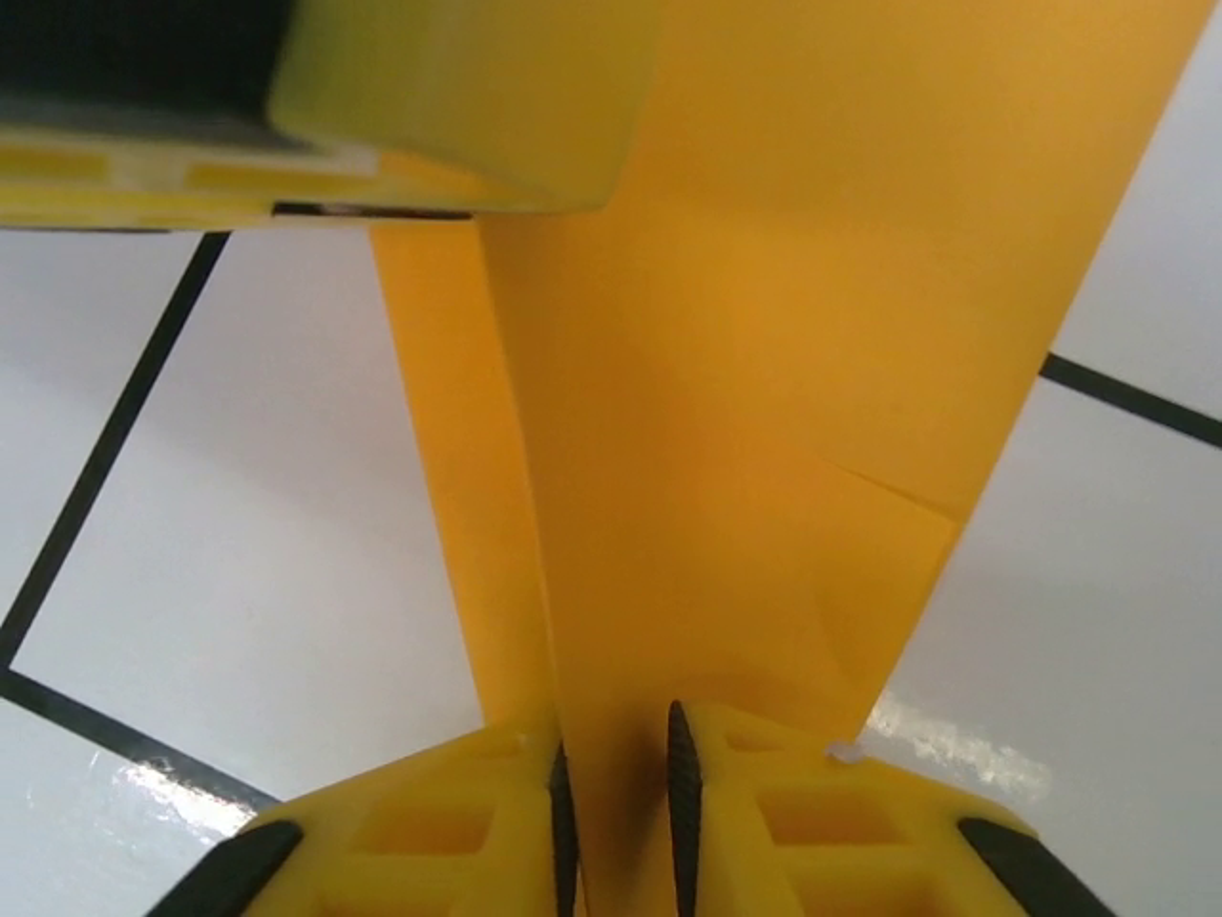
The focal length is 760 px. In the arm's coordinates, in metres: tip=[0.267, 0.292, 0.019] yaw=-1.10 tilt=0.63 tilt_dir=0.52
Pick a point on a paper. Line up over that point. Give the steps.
Paper: at (764, 383)
Spot straight below the gripper: (628, 734)
Offset right in the picture ≈ 0.020 m
Offset up in the picture ≈ 0.047 m
Picture right, in the arm's axes = (cos(yaw), sin(yaw)) = (cos(-1.10), sin(-1.10)) = (0.454, -0.891)
Picture up, in the arm's axes = (-sin(yaw), cos(yaw)) = (0.891, 0.454)
Move = offset right · picture right + offset up · picture up = 0.020 · (0.454, -0.891) + 0.047 · (0.891, 0.454) = (0.051, 0.004) m
Goal = tip + move = (0.267, 0.292) + (0.051, 0.004) = (0.318, 0.296) m
Distance to move = √(0.051² + 0.004²) = 0.051 m
Already lined up (within 0.02 m)? 0.051 ≥ 0.02, so no
